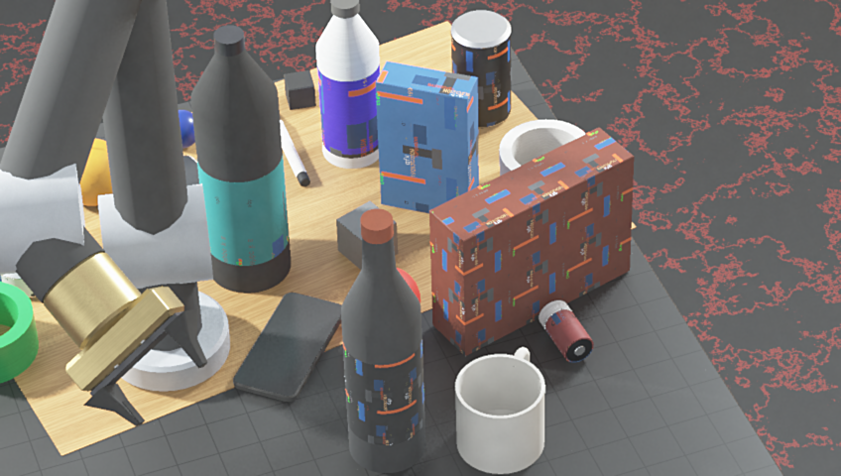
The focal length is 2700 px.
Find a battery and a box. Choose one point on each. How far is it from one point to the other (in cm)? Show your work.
Battery: at (566, 331), depth ~ 274.6 cm
Box: at (531, 240), depth ~ 272.3 cm
Difference in the image plane ~ 10.0 cm
Depth difference = 274.6 - 272.3 = 2.3 cm
Distance = sqrt(difference in the image plane**2 + depth difference**2) = sqrt(10.0**2 + 2.3**2) = 10.3 cm
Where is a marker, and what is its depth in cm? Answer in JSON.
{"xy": [294, 158], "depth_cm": 298.5}
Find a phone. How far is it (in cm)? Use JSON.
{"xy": [289, 347], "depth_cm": 277.1}
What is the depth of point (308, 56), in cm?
441.3
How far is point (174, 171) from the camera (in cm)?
260.5
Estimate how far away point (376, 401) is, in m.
2.583
